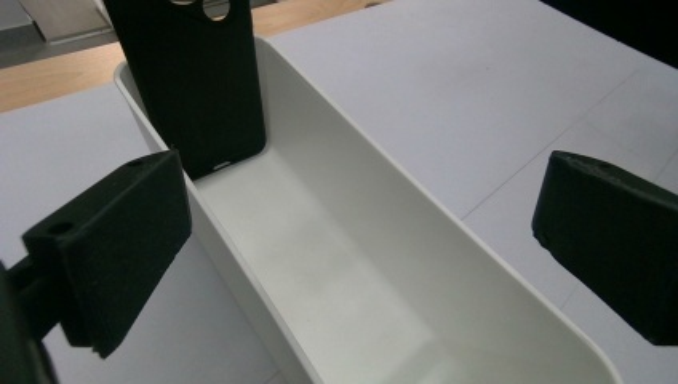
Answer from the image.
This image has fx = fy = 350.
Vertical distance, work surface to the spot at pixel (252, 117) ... 4cm.
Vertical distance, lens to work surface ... 22cm.
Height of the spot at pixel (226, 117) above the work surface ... 4cm.
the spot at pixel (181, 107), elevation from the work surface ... 6cm.
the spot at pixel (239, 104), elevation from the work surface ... 5cm.
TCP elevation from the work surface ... 14cm.
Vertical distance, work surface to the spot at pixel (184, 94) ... 7cm.
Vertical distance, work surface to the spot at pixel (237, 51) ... 9cm.
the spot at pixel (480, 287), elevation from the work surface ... 7cm.
